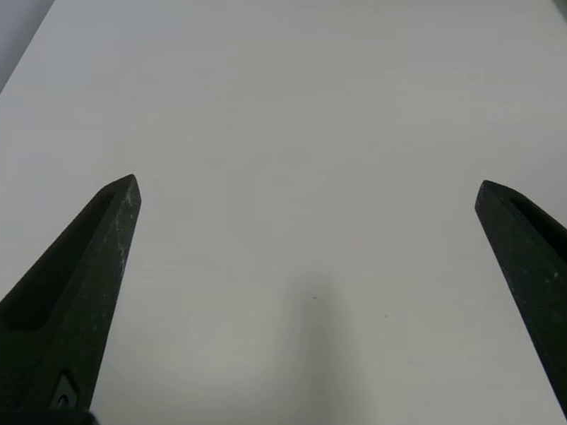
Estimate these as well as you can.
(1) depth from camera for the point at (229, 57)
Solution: 33.2 centimetres
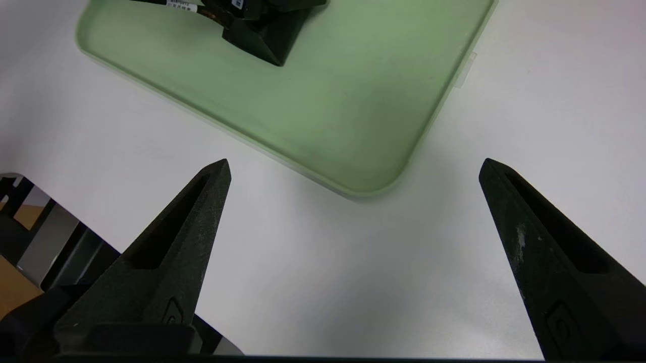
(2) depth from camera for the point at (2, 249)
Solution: 45.6 centimetres
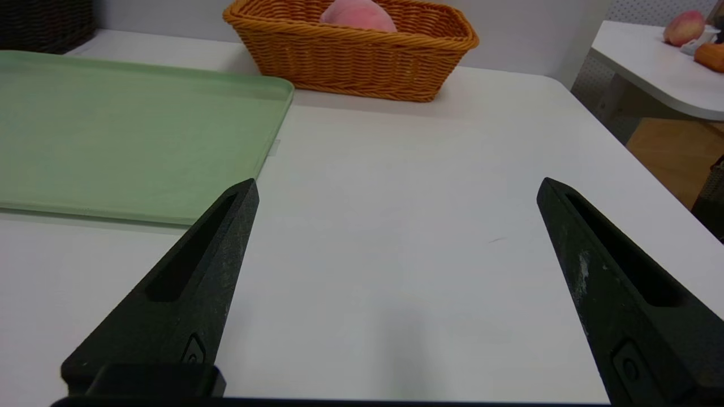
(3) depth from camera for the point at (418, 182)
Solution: 33.2 centimetres
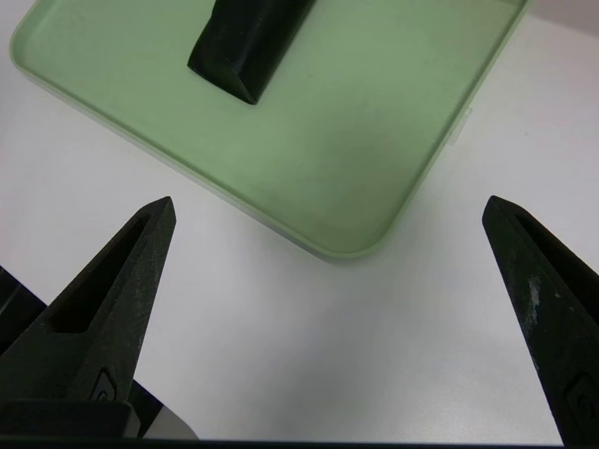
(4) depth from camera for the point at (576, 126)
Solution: 26.7 centimetres
